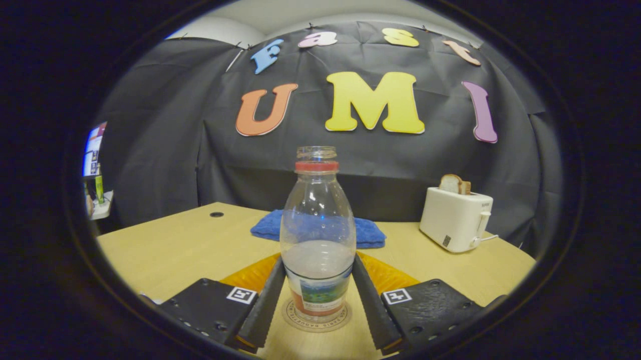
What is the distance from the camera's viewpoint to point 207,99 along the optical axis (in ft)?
2.48

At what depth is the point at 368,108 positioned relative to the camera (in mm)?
509

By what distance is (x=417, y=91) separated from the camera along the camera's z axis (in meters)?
0.43

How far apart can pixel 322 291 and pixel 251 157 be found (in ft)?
2.28

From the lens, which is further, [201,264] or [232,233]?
[232,233]

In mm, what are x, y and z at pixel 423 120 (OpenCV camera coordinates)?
(355, -253, 445)

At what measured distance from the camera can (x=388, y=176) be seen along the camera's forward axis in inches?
19.87

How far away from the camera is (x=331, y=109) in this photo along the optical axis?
55.9cm

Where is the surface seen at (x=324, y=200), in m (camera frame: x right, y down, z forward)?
(0.001, 0.013, 0.105)

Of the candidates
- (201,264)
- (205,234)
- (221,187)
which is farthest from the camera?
(221,187)

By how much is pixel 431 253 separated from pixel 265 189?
657mm

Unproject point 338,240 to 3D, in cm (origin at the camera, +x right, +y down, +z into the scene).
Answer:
(1.0, 4.4, 10.3)

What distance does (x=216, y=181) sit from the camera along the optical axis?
773 mm

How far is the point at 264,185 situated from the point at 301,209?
60.8cm

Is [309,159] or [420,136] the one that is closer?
[309,159]

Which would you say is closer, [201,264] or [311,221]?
[311,221]

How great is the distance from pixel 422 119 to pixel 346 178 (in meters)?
0.38

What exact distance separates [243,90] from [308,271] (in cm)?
104.7

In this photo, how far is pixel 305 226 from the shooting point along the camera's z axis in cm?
10.2

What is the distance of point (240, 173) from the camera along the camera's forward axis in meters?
0.69

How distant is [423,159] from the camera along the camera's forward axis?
45.9 cm

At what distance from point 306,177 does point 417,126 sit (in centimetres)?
53.3

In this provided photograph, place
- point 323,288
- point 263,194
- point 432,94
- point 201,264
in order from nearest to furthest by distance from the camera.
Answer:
point 323,288 → point 201,264 → point 432,94 → point 263,194
